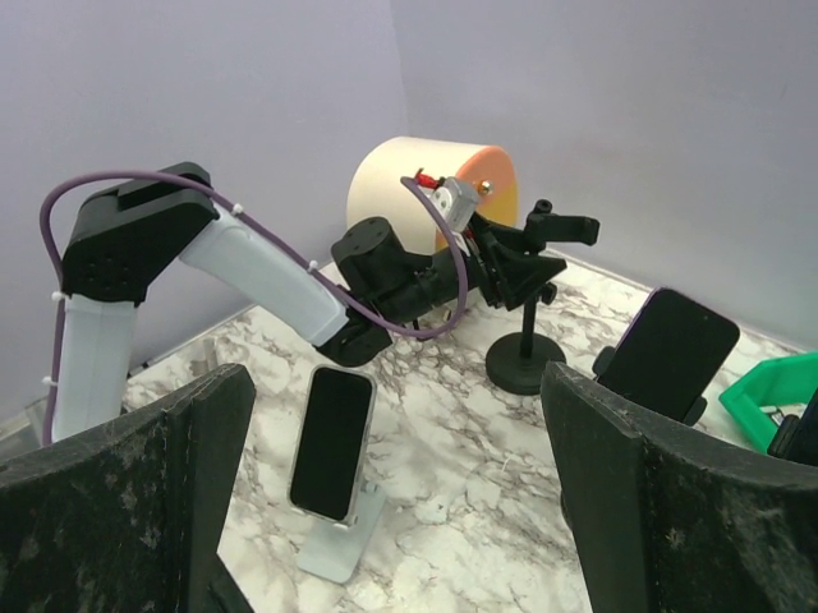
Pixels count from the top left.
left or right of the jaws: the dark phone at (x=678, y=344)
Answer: right
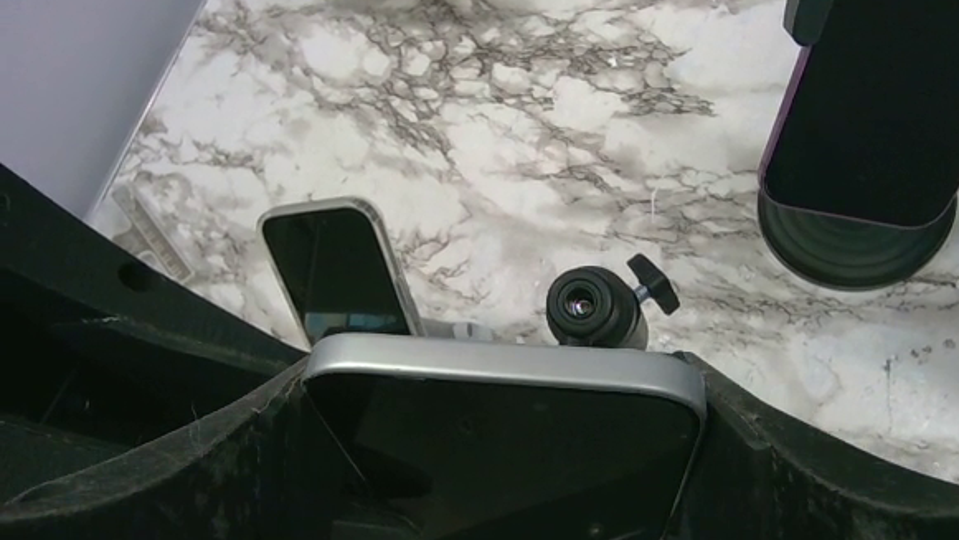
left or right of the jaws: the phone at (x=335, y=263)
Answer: left
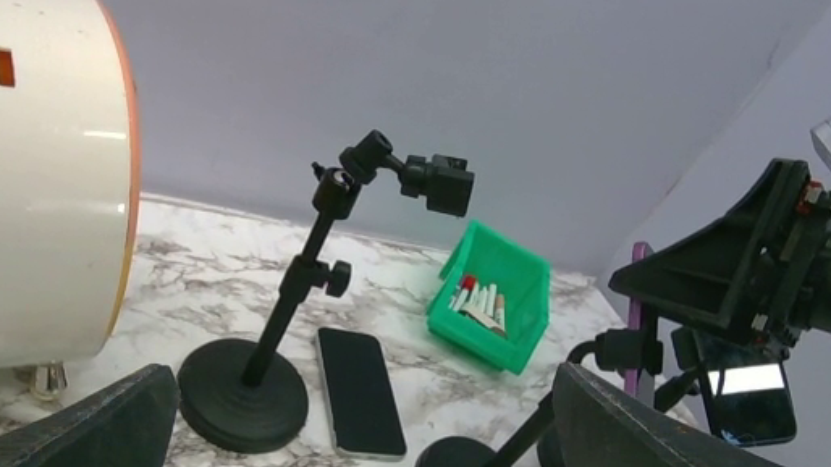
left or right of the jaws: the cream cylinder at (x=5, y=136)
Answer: left
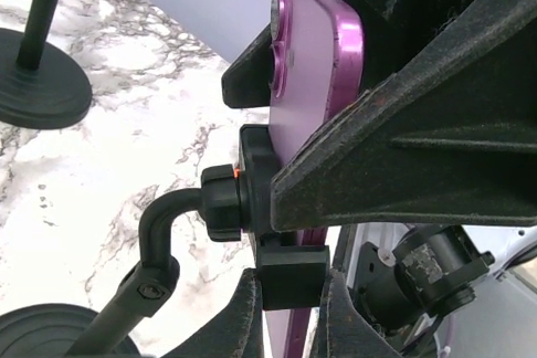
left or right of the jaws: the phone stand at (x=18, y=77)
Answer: left
